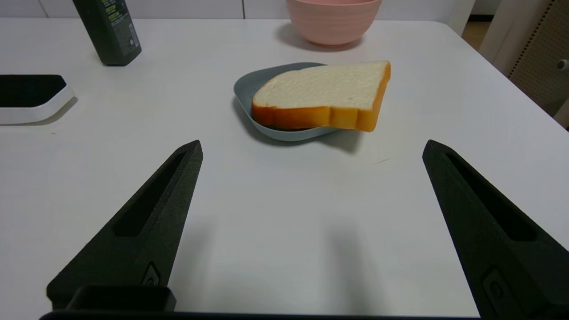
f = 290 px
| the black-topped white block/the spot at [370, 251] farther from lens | the black-topped white block |
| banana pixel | not in the image |
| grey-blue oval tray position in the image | [248, 84] |
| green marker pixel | green marker not found |
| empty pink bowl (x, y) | [333, 20] |
